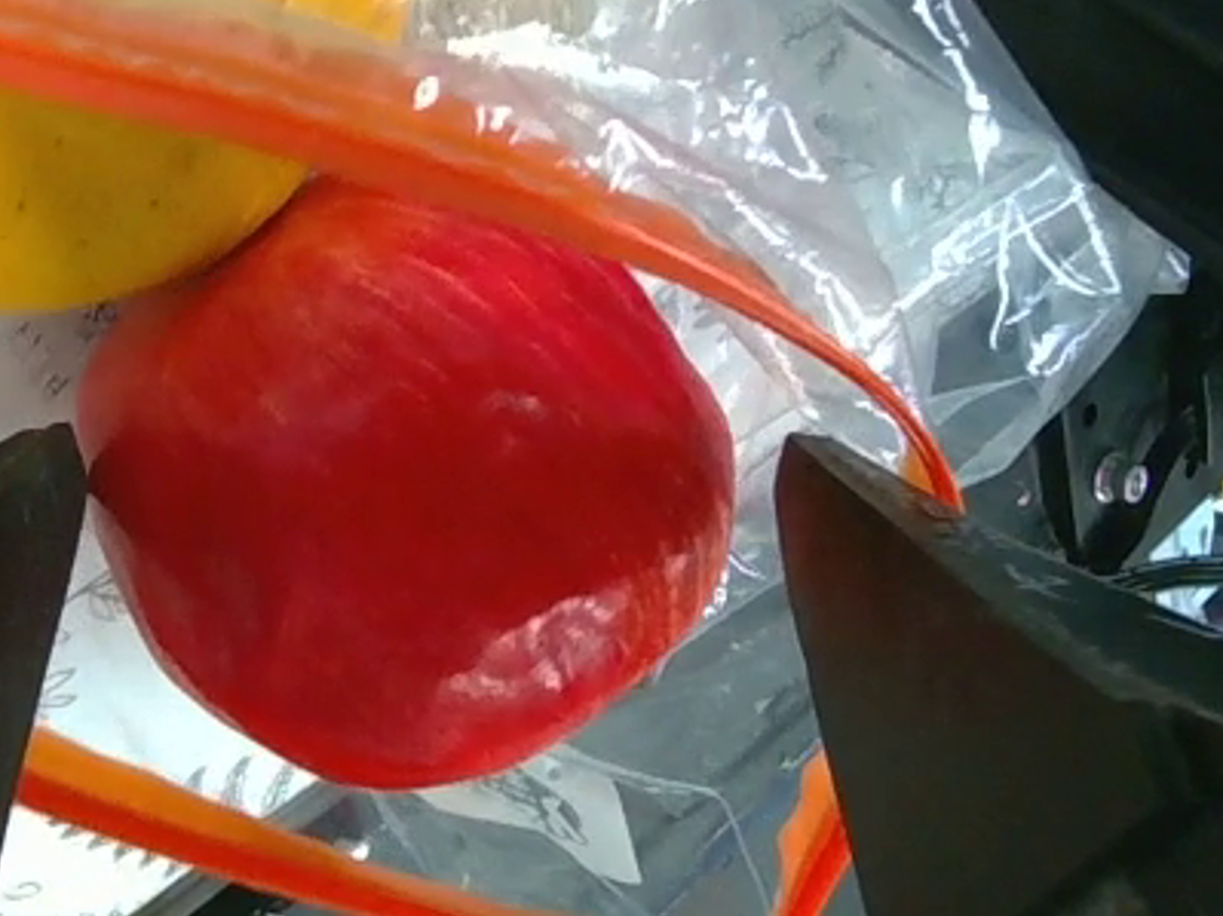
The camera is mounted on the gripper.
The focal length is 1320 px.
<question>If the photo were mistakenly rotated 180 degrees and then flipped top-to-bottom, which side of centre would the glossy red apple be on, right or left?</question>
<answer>right</answer>
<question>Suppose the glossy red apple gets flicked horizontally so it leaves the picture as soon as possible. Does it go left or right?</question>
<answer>left</answer>
